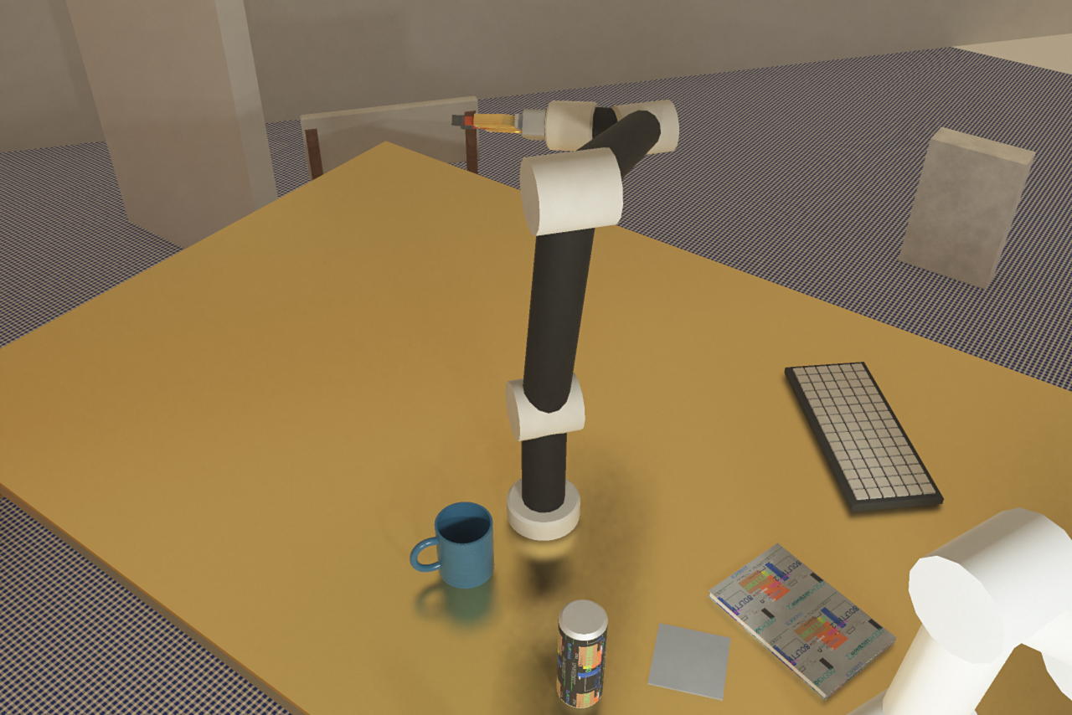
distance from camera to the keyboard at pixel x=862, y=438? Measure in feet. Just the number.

4.9

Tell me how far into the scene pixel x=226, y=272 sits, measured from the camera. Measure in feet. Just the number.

6.0

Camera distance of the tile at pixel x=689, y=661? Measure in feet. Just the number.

3.9

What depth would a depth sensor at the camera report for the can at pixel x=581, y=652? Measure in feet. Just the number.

3.6

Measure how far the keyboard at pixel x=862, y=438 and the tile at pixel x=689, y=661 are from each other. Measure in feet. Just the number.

1.5

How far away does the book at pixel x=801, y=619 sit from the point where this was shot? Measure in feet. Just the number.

4.1

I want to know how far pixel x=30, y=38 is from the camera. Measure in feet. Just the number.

12.5

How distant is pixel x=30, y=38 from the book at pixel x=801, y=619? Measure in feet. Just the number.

12.2

